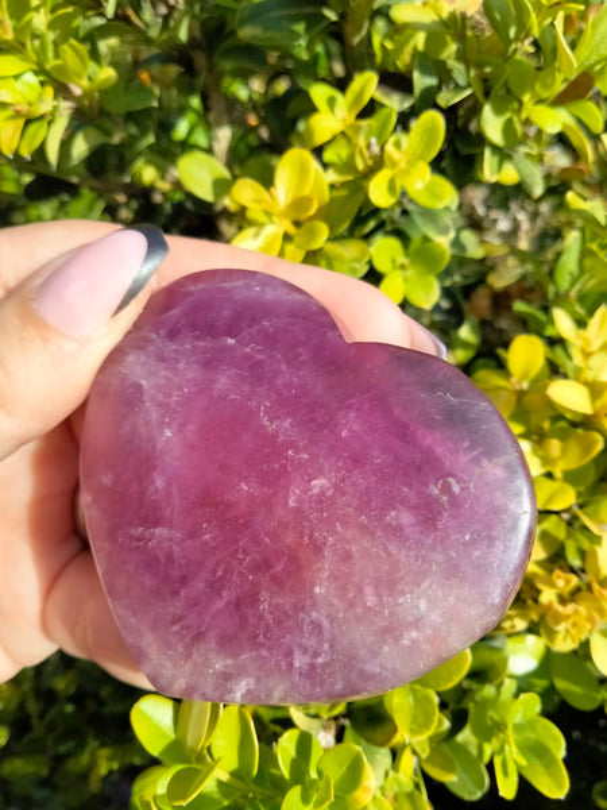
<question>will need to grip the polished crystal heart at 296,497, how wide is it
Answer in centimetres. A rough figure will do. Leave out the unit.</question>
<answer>8</answer>
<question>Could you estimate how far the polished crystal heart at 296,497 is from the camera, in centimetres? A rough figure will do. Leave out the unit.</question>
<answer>20</answer>
